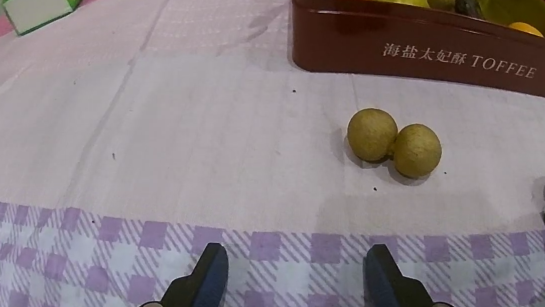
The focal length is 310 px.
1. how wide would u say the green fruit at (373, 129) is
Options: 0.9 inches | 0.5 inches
0.9 inches
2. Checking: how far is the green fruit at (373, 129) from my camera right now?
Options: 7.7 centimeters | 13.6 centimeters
13.6 centimeters
